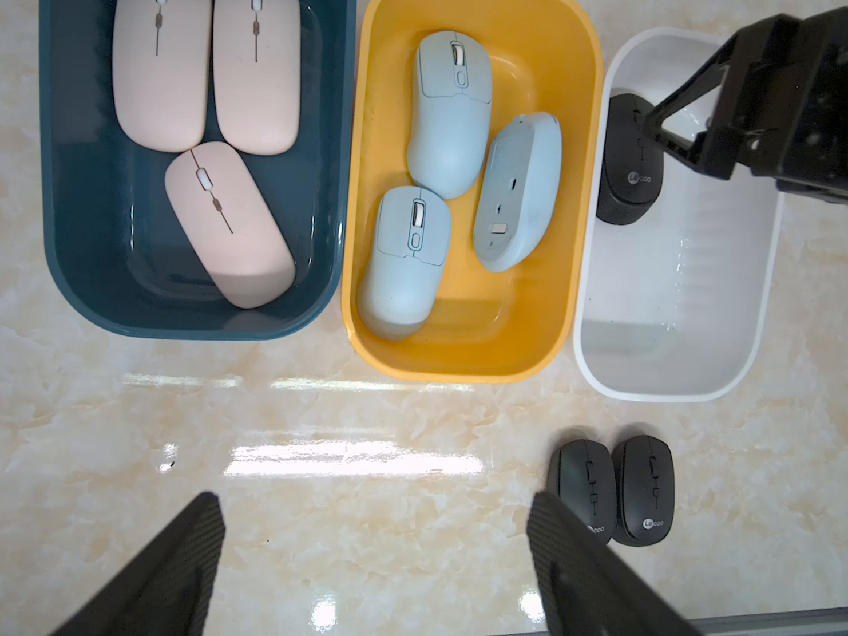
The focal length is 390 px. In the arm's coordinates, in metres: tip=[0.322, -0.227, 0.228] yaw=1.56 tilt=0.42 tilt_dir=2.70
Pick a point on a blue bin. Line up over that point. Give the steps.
Blue bin: pixel (71, 261)
Spot straight below the gripper: (328, 342)
Error right in the picture ≈ -0.150 m
Error up in the picture ≈ 0.060 m
Picture right, in the arm's axes = (cos(yaw), sin(yaw)) = (cos(1.56), sin(1.56)) = (0.011, 1.000)
Picture up, in the arm's axes = (-sin(yaw), cos(yaw)) = (-1.000, 0.011)
Move = error right * picture right + error up * picture up = -0.150 * (0.011, 1.000) + 0.060 * (-1.000, 0.011) = (-0.062, -0.149) m
New position = tip + move = (0.322, -0.227) + (-0.062, -0.149) = (0.260, -0.376) m
Distance to move = sqrt((-0.062)^2 + (-0.149)^2) = 0.161 m
Lined up before the move (within 0.02 m)? 0.161 >= 0.02, so no
